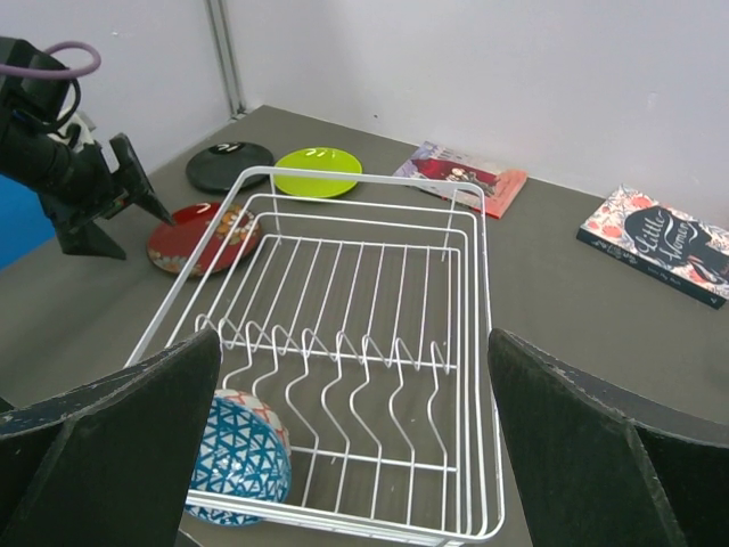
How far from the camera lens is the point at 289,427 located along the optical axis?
0.451 m

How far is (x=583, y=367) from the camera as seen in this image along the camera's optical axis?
0.504 metres

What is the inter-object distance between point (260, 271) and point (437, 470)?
0.341 meters

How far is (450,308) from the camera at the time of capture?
563 millimetres

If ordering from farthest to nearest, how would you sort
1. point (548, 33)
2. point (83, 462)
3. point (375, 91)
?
point (375, 91), point (548, 33), point (83, 462)

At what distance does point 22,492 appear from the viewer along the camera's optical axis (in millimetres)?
62

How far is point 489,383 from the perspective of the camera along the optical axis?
48.9 cm

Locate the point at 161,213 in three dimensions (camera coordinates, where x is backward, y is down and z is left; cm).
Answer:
(-54.4, -7.8, 24.9)

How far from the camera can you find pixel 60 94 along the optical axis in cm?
43.3

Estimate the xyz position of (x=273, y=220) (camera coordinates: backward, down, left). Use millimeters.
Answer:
(-688, -87, 139)

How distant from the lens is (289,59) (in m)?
0.871

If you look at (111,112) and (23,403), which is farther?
(111,112)

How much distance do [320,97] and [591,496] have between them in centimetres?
91.3

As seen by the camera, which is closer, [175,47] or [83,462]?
[83,462]

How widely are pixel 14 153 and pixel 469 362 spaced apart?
19.75 inches

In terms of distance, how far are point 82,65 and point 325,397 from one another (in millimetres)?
656

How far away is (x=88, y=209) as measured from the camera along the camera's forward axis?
0.491 meters
